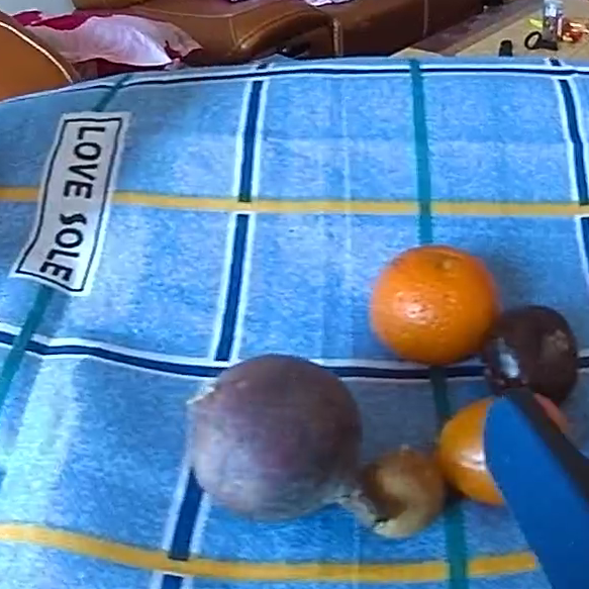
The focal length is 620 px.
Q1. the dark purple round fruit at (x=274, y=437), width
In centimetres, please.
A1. 4.4 centimetres

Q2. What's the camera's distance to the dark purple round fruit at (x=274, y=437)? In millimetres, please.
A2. 145 millimetres

